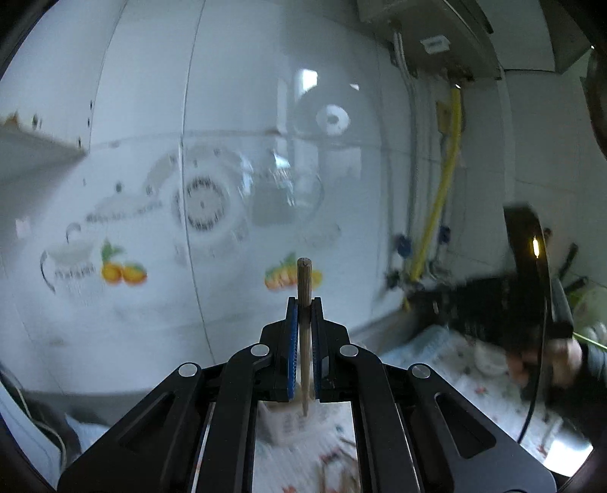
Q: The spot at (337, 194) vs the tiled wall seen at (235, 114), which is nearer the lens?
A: The tiled wall seen at (235, 114)
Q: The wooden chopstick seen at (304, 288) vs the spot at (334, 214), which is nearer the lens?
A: The wooden chopstick seen at (304, 288)
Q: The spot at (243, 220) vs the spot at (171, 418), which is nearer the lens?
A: The spot at (171, 418)
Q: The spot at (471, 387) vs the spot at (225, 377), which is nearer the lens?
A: The spot at (225, 377)
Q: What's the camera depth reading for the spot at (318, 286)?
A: Approx. 383 mm
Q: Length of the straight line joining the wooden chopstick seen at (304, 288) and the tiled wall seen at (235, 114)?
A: Approx. 245 mm
